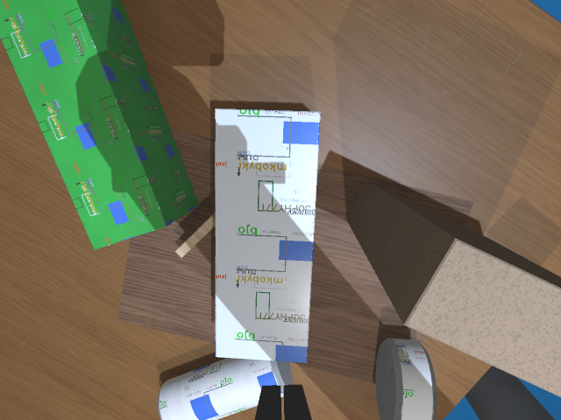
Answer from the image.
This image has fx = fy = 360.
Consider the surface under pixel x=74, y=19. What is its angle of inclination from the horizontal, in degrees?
0 degrees

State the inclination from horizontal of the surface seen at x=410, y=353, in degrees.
77 degrees

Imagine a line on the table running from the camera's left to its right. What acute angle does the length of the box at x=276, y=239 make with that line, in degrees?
88 degrees

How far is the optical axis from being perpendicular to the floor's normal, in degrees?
78 degrees

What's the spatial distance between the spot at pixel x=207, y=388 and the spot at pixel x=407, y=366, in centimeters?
19 cm

